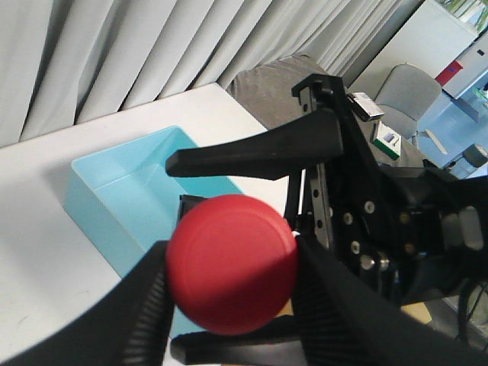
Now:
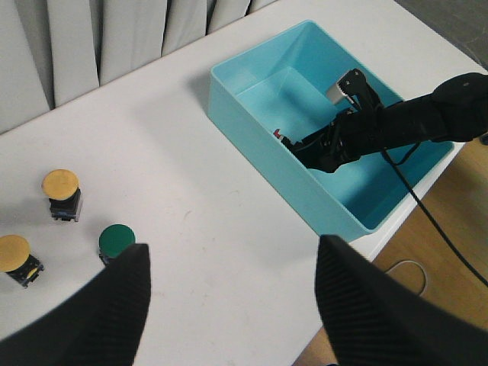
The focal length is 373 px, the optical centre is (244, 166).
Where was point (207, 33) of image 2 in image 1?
[75, 124]
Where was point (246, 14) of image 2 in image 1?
[119, 110]
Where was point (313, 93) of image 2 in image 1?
[178, 190]
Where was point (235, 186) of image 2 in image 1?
[85, 285]
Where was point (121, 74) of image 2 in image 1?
out of view
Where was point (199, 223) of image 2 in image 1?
[35, 331]
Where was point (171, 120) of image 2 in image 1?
[19, 211]
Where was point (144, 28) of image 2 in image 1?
[1, 114]
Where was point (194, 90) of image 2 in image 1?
[50, 180]
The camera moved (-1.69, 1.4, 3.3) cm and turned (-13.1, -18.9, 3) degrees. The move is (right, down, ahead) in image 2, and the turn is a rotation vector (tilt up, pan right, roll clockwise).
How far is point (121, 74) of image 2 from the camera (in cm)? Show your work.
Same point in image 1: out of view, so can't triangulate
Estimated depth ≈ 62.1 cm
